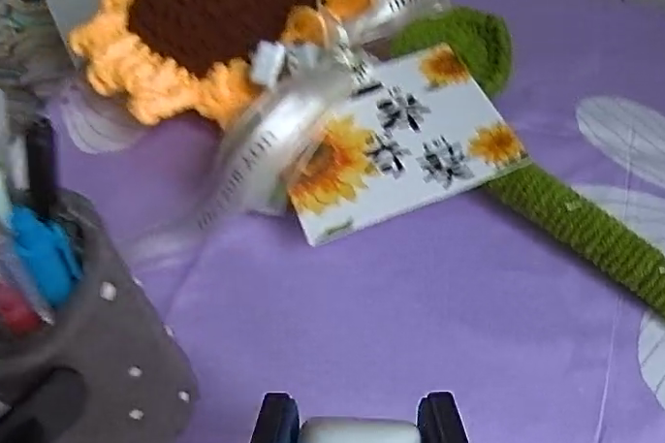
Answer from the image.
Query: For the printed card located at column 418, row 133, is its width over 20 centimetres?
Result: Nope
Query: Please report the distance between the lens and the crocheted sunflower located at column 175, row 28.
Result: Approximately 31.7 centimetres
